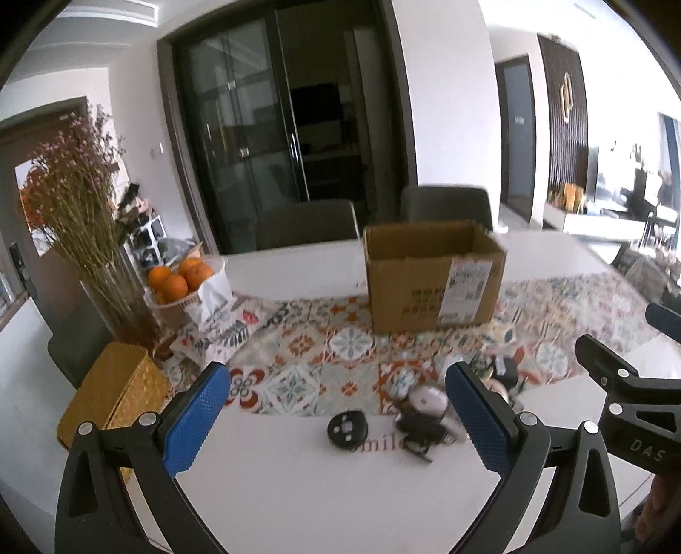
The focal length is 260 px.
1. Let me know the depth of the spot at pixel [344, 178]. No need to be exact. Reply in plain English.
Looks like 2160 millimetres.
2. Let me know the depth of the spot at pixel [450, 499]. No need to be exact. Reply in plain English.
Looks like 217 millimetres.
3. Let me know the depth of the spot at pixel [457, 399]. No need to be exact. Reply in plain English.
Looks like 97 millimetres.
4. Let me know the depth of the spot at pixel [371, 374]. No need to be exact. Reply in plain English.
Looks like 404 millimetres.
5. Let me know the depth of the spot at pixel [416, 90]. No need to be exact. Reply in plain English.
Looks like 1135 millimetres.
6. Let me know the depth of the spot at pixel [384, 347]. No need to be exact. Reply in plain English.
Looks like 447 millimetres.
